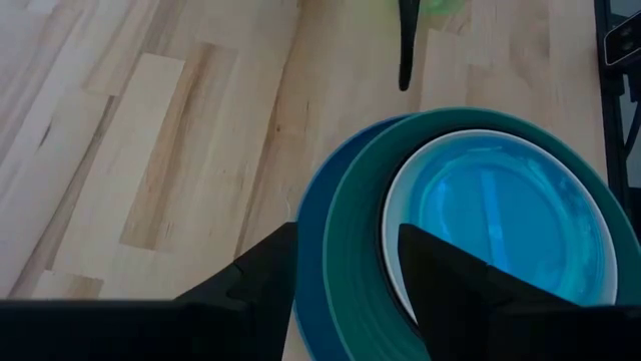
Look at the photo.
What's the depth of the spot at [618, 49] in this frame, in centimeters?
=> approx. 33.9 cm
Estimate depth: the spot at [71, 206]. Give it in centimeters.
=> approx. 26.4 cm
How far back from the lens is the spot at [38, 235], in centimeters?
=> approx. 25.5 cm
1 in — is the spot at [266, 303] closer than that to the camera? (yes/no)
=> no
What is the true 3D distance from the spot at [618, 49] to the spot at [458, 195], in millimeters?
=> approx. 255 mm
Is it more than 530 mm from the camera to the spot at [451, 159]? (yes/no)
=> no
